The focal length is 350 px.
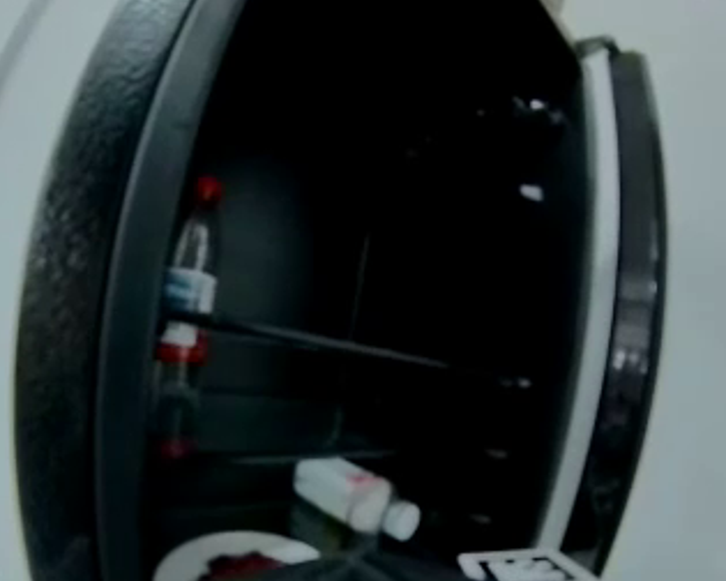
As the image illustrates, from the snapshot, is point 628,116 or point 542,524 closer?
point 542,524

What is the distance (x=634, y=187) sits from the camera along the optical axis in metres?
0.29

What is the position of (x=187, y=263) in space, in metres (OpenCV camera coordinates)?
(-0.172, -0.032, 0.328)

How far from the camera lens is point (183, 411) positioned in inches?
11.90

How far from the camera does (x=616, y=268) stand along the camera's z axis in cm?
28.8

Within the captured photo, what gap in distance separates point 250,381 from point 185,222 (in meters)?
0.20

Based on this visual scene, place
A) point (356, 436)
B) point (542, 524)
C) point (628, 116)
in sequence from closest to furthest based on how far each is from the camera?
point (542, 524) < point (628, 116) < point (356, 436)

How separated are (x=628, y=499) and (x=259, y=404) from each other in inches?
16.06

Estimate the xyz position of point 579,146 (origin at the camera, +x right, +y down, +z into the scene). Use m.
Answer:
(0.216, -0.156, 0.329)

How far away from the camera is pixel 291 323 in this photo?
1.458ft

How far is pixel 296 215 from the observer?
1.522 ft

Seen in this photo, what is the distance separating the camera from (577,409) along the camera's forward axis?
27.1 cm

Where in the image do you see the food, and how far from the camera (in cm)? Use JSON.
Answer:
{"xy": [243, 563], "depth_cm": 22.6}

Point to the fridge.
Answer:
(107,257)

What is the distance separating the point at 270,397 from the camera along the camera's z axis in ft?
1.35

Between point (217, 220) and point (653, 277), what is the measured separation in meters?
0.42

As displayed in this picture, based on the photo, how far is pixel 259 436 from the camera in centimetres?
39.3

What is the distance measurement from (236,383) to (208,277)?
0.13 m

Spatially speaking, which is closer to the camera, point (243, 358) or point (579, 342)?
point (579, 342)
